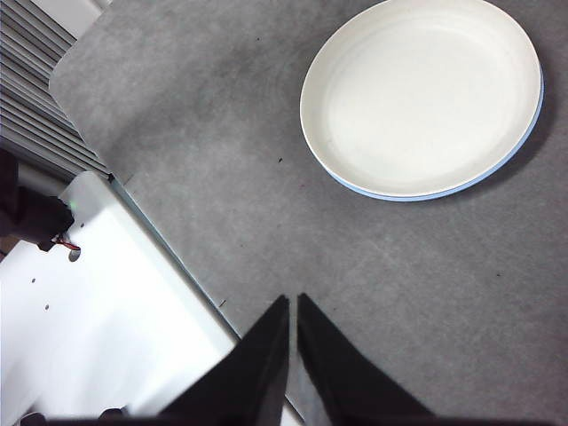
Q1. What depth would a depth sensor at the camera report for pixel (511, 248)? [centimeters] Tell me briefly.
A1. The photo places pixel (511, 248) at a depth of 30.5 centimetres.

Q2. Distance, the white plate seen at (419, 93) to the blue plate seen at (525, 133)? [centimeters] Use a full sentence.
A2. Taking depth into account, the white plate seen at (419, 93) and the blue plate seen at (525, 133) are 10.5 centimetres apart.

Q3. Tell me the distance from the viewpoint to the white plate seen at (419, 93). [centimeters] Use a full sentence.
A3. The white plate seen at (419, 93) appears at a camera distance of 37.6 centimetres.

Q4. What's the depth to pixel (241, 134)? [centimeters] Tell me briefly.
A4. Looking through the camera, pixel (241, 134) is about 45.7 centimetres away.

